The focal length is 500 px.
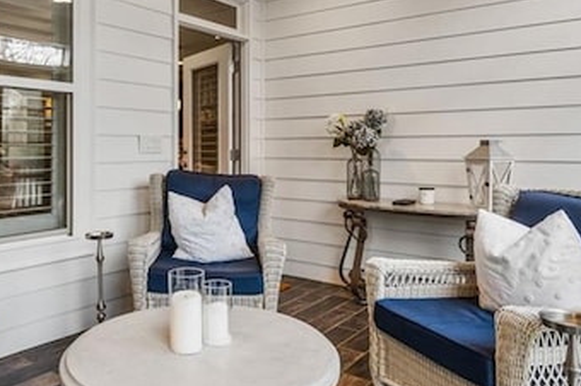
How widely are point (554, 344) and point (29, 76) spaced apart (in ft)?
9.13

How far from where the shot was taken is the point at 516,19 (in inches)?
144

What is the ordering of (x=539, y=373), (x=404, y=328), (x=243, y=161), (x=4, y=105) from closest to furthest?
1. (x=539, y=373)
2. (x=404, y=328)
3. (x=4, y=105)
4. (x=243, y=161)

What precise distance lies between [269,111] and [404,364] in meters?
2.94

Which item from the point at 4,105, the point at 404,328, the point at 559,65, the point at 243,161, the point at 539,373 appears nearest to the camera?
the point at 539,373

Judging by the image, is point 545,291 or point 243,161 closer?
point 545,291

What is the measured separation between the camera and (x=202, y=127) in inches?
204

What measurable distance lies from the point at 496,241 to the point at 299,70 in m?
2.72

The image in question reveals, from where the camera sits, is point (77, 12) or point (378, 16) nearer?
point (77, 12)

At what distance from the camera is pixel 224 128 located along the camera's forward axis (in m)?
4.67

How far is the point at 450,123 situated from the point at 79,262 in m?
2.78

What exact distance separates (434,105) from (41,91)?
278 centimetres

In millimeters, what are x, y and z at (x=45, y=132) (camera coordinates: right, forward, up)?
(-1510, 2880, 373)

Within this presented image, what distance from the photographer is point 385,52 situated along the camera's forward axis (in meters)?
4.09

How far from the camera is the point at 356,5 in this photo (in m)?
4.18

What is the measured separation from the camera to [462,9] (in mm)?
3811

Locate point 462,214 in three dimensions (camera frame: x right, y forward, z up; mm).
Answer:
(1036, 3409, -117)

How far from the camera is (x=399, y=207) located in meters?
3.68

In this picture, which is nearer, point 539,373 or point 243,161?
point 539,373

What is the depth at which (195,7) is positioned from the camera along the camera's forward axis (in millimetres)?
4245

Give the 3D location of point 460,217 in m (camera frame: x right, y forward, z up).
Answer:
(1.05, 3.51, -0.14)

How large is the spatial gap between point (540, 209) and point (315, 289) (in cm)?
215

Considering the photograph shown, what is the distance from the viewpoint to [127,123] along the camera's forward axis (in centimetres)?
331
